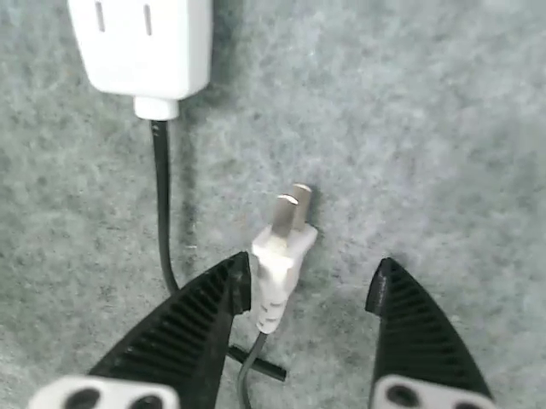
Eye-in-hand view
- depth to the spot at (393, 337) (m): 0.090
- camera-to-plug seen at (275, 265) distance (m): 0.120
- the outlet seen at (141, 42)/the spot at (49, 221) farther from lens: spot at (49, 221)
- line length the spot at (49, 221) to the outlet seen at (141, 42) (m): 0.088
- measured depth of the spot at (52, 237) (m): 0.148
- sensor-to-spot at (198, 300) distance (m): 0.103
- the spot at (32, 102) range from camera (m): 0.124
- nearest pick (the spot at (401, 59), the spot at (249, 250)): spot at (401, 59)
